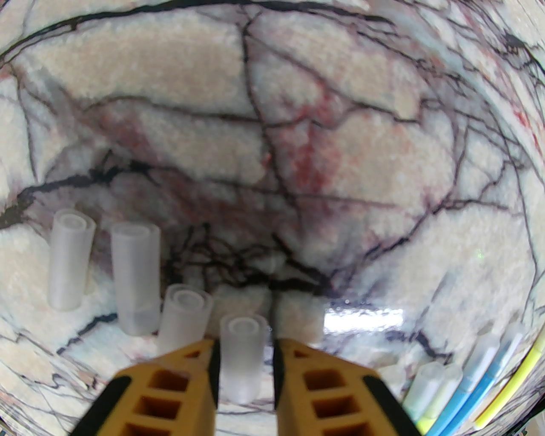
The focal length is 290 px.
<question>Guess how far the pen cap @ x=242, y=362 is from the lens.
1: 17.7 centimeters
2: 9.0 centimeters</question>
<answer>2</answer>
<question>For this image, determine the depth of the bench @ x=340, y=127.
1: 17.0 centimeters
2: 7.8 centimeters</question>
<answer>2</answer>
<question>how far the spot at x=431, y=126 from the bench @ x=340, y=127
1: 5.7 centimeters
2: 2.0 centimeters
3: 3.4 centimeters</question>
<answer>3</answer>
